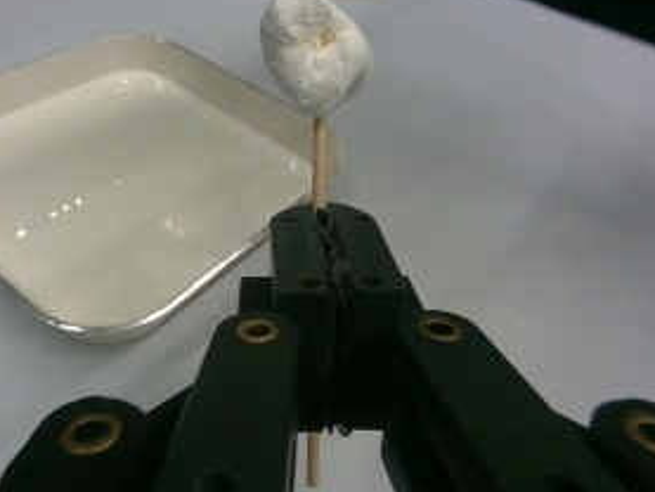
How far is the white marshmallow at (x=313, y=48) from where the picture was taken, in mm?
104 mm

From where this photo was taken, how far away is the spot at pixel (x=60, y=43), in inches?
11.0 in

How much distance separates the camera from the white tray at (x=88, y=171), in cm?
21.3 cm

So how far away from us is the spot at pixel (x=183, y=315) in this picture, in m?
0.178 m

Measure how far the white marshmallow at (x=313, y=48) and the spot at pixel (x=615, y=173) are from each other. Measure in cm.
25.5 cm

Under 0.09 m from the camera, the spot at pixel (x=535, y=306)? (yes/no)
no

